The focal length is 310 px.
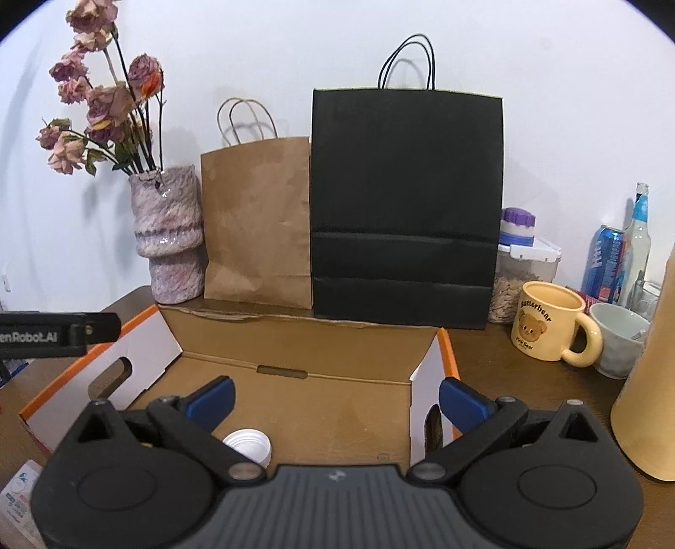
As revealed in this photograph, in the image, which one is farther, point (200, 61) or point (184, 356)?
point (200, 61)

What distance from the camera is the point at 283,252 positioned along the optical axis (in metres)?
0.474

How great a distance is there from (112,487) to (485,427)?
0.088 meters

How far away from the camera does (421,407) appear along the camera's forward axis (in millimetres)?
254

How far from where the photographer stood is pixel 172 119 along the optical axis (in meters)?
0.476

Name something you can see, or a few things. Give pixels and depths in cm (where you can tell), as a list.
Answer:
- grey cup [618, 338]
- yellow bear mug [549, 321]: 32.1 cm
- white cap [249, 446]: 22.3 cm

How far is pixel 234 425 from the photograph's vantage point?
0.876 feet

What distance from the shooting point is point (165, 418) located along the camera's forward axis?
7.2 cm

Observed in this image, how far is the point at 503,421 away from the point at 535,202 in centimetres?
51.6

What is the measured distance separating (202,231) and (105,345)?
315mm

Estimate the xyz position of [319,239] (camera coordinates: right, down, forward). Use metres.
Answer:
(-0.026, -0.089, 0.418)

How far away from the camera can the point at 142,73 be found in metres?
0.271

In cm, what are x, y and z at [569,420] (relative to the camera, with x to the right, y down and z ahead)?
(6.8, 3.4, 7.0)

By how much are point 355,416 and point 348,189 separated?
10.82 inches

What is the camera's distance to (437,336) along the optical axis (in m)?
0.283

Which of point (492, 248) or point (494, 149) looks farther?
point (492, 248)

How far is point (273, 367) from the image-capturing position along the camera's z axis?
34.1cm

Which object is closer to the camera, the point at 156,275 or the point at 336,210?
the point at 336,210
